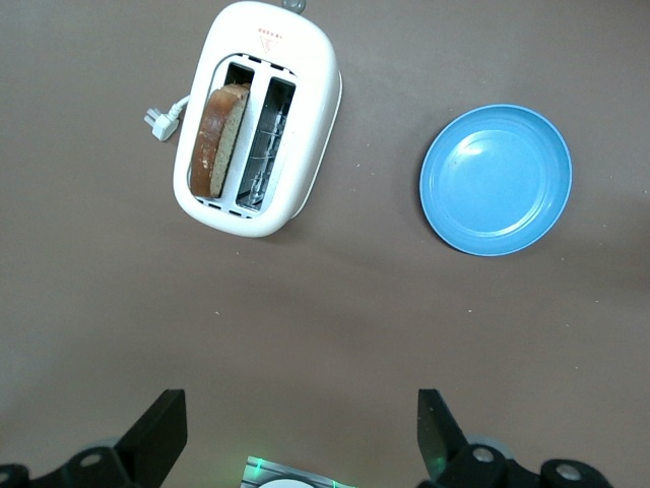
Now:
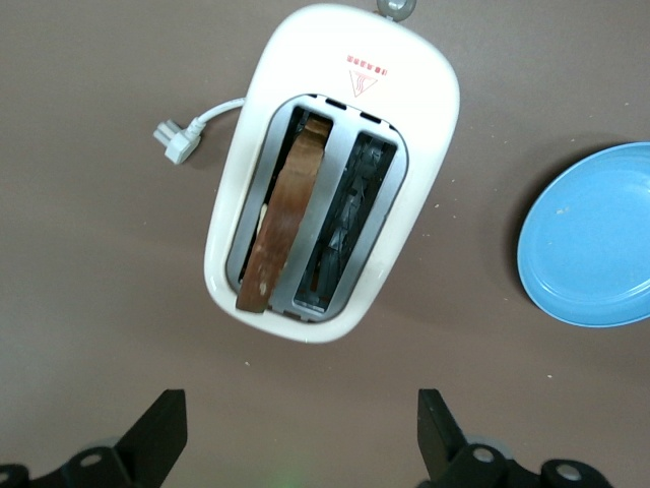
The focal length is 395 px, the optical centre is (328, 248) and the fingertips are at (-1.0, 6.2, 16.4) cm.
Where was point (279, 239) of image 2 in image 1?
[214, 128]
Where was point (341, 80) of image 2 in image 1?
[256, 43]
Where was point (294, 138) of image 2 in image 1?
[230, 86]
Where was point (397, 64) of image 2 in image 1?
[290, 32]
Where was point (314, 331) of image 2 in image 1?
[250, 223]
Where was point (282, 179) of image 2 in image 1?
[215, 92]
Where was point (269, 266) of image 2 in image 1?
[207, 145]
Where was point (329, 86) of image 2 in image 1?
[249, 48]
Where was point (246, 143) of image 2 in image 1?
[199, 89]
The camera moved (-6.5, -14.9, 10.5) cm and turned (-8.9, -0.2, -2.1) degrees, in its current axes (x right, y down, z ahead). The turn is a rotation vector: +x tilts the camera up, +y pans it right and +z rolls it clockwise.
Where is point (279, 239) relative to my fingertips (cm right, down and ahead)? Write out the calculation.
Same point in image 1: (214, 128)
Lens distortion: small
With the camera's turn undone = (214, 128) rotated by (8.9, 0.2, 2.1) degrees = (214, 53)
Disparity in y = 53 - 239 = -186 px
Pixels from centre = 53 - 248 = -195 px
Depth = (focal length · move down - pixels from centre · move ahead) / disparity = (395 · (-14.9) - (-195) · 10.5) / (-186) = (-5885.5 - (-2047.5)) / (-186) = -3838 / (-186) = 20.6 cm
Right of the camera = (x - centre x) · depth / focal length = (279 - 328) · 20.6 / 395 = -2.6 cm
Down from the camera = (y - centre y) · depth / focal length = (239 - 248) · 20.6 / 395 = -0.5 cm
Offset = (right, down, depth) - fingertips = (-2.6, -0.5, 20.6) - (-1.0, 6.2, 16.4) = (-1.6, -6.7, 4.2) cm
Is that point where the fingertips would close? no
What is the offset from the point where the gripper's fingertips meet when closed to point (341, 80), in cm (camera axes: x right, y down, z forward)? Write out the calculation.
Same point in image 1: (256, 43)
Lens distortion: small
With the camera's turn undone = (256, 43) rotated by (8.9, 0.2, 2.1) degrees = (260, -45)
Disparity in y = -45 - 80 = -125 px
Pixels from centre = -45 - 248 = -293 px
Depth = (focal length · move down - pixels from centre · move ahead) / disparity = (395 · (-14.9) - (-293) · 10.5) / (-125) = (-5885.5 - (-3076.5)) / (-125) = -2809 / (-125) = 22.5 cm
Right of the camera = (x - centre x) · depth / focal length = (341 - 328) · 22.5 / 395 = 0.7 cm
Down from the camera = (y - centre y) · depth / focal length = (80 - 248) · 22.5 / 395 = -9.6 cm
Offset = (right, down, depth) - fingertips = (0.7, -9.6, 22.5) - (-1.0, 6.2, 16.4) = (1.7, -15.8, 6.1) cm
Is that point where the fingertips would close? no
